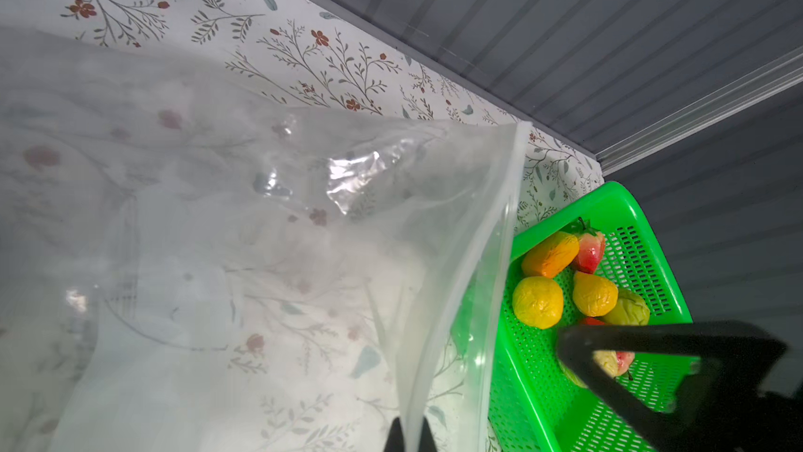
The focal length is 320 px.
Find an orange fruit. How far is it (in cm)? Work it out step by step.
Position in the image: (538, 300)
Endpoints: (512, 302), (563, 302)
Apparent size = 563 - 512 = 51 px
Actual size: about 5.6 cm
Distance from the camera = focal length * actual size / apparent size = 320 * 5.6 / 51 = 35.1 cm
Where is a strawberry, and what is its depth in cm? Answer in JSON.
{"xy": [592, 239], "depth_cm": 45.9}
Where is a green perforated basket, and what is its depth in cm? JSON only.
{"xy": [573, 448], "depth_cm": 36.1}
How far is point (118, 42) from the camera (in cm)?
23.4
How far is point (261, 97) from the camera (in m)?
0.278
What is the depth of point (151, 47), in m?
0.245
